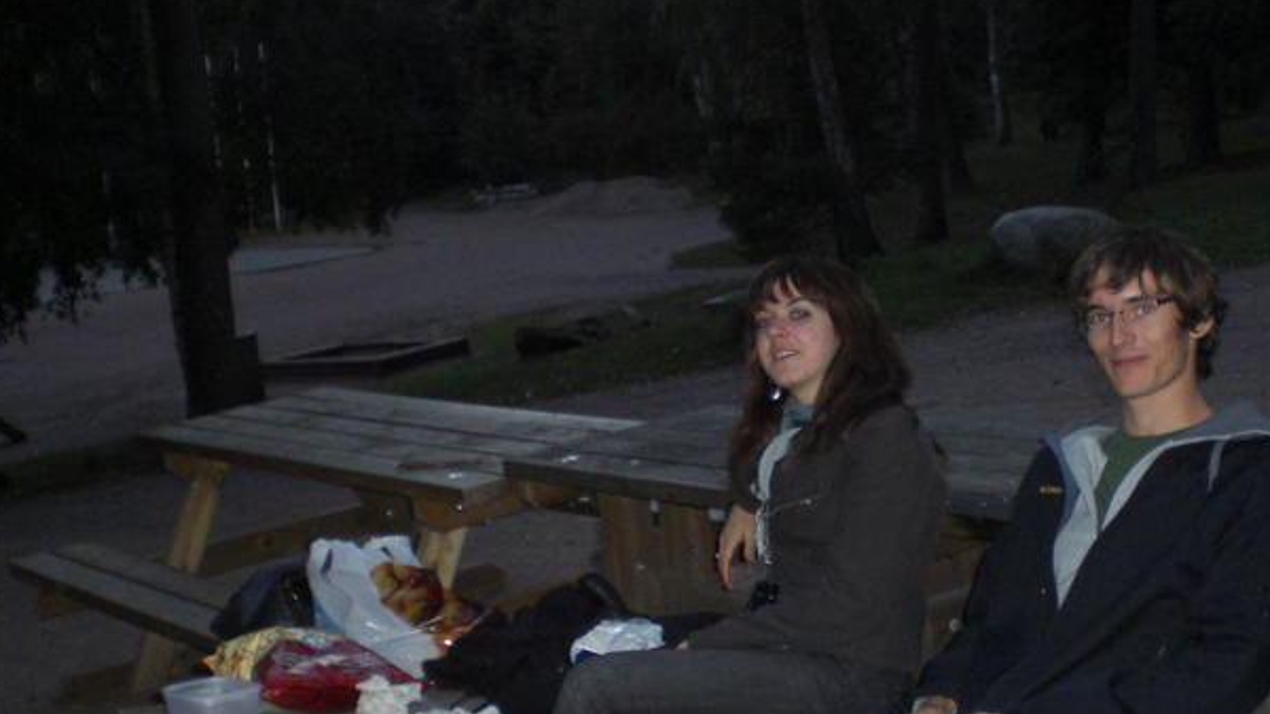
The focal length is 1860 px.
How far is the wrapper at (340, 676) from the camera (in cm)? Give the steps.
Edges: (269, 648), (414, 679)
Real span ≈ 27.5 cm
Span in pixels = √((414 - 269)² + (679 - 648)²) = 148 px
Distance from the camera = focal length · real span / span in pixels = 1860 · 27.5 / 148 = 345.6 cm
